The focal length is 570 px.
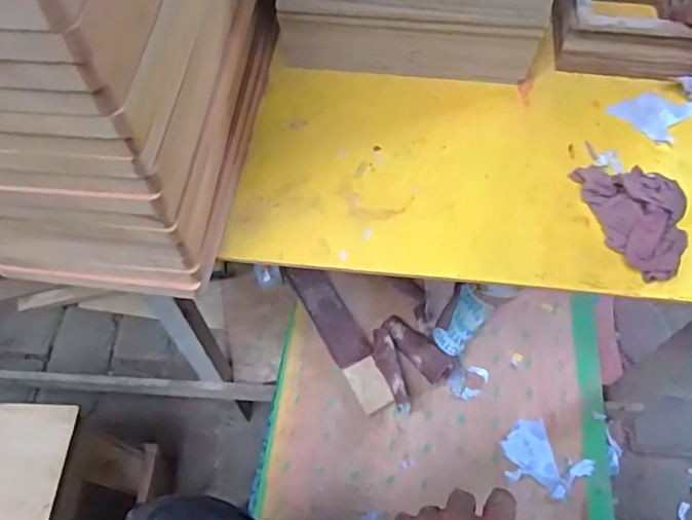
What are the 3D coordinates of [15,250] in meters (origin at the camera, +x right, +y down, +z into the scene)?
(-0.219, -0.006, 0.382)

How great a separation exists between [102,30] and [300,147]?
0.813 ft

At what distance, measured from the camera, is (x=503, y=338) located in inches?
29.63

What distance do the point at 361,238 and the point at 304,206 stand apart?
0.170ft

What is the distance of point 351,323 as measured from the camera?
0.755 metres

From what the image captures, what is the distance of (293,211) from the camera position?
0.430 m

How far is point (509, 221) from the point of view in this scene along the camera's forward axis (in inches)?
16.54

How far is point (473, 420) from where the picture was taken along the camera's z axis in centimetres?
70.1

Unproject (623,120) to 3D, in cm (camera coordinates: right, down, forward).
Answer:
(22.3, -11.2, 46.1)

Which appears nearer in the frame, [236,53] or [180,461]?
[236,53]

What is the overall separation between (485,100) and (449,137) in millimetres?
49

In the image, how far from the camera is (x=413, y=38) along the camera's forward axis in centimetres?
46.5

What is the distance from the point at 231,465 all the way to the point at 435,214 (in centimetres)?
64.4

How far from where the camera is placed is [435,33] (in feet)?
1.504

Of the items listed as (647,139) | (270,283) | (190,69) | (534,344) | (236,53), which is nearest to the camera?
(190,69)

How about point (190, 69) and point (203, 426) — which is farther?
point (203, 426)

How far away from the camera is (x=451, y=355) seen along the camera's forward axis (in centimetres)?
72.1

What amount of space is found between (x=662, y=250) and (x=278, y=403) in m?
0.481

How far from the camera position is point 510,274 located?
1.287 feet

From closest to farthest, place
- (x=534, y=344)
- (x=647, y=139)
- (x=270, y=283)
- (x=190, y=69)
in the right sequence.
(x=190, y=69), (x=647, y=139), (x=534, y=344), (x=270, y=283)

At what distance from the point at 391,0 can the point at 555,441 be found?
52.7cm

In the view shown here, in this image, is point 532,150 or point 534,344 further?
point 534,344

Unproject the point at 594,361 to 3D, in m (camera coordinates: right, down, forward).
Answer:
(0.319, 0.129, 0.736)
